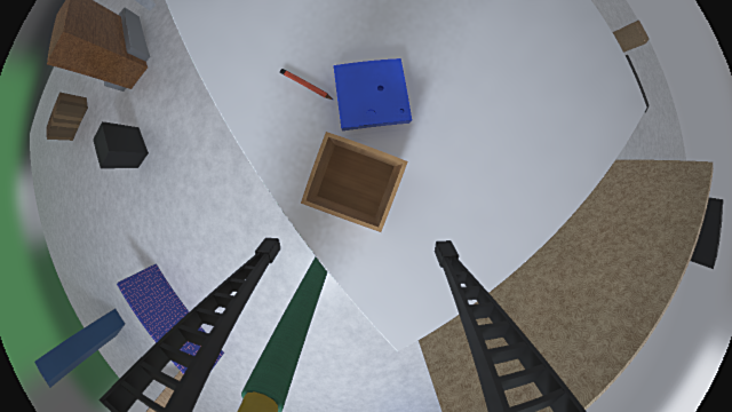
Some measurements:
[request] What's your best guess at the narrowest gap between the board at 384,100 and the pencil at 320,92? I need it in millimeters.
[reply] 5 millimeters
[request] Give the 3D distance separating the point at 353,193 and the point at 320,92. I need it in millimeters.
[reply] 139 millimeters
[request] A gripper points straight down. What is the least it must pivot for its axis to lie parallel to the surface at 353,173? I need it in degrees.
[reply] 90 degrees
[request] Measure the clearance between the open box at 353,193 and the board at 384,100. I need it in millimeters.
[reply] 16 millimeters
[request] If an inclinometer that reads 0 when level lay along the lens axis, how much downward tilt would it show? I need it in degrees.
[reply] 83 degrees
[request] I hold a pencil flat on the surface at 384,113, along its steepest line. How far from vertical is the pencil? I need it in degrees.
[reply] 90 degrees
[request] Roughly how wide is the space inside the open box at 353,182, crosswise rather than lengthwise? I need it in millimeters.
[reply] 68 millimeters
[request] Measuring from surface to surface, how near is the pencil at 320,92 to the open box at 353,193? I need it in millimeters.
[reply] 53 millimeters
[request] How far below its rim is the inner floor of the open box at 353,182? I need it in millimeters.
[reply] 63 millimeters
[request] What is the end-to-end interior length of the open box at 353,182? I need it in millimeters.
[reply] 79 millimeters
